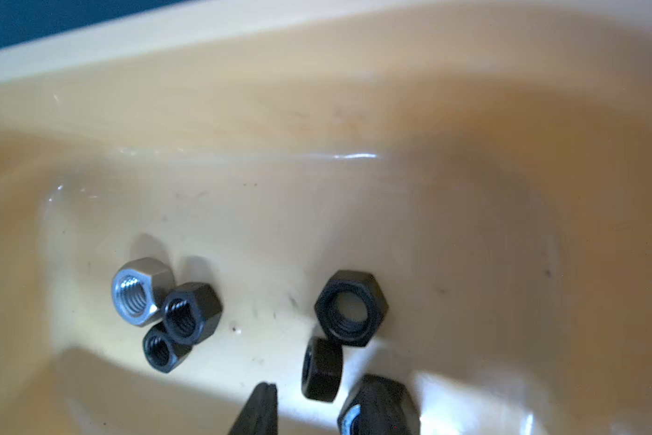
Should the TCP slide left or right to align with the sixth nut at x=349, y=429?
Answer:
right
